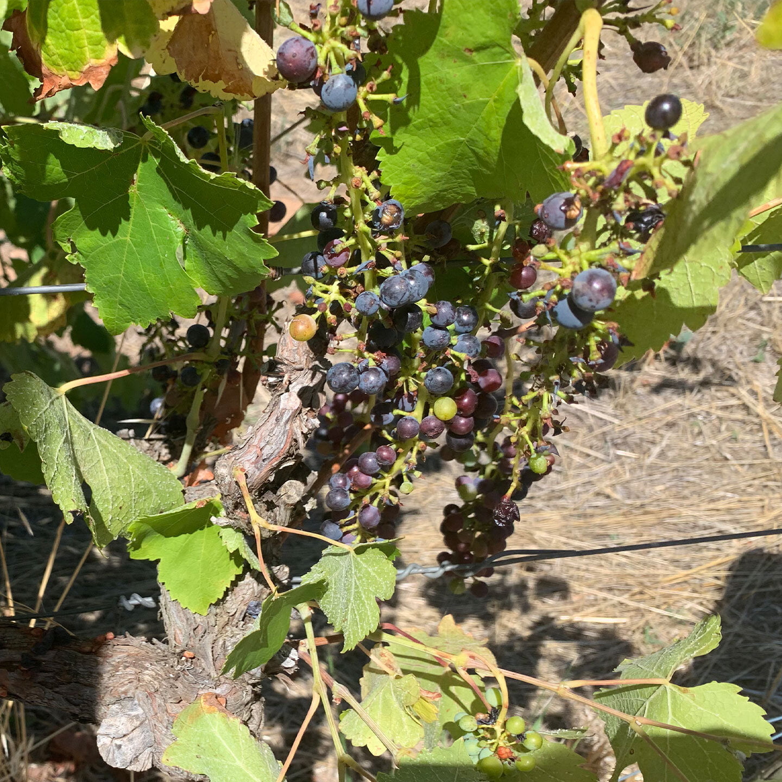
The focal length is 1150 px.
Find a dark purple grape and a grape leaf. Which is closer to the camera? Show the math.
Dark purple grape: pixel (296, 60), depth: about 35.5 cm
Grape leaf: pixel (90, 463), depth: about 43.5 cm
Depths: 35.5 < 43.5
Answer: dark purple grape
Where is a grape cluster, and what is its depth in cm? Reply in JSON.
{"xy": [498, 740], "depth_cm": 42.3}
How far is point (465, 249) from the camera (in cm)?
43.4
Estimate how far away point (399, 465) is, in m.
0.437
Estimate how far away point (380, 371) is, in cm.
40.7
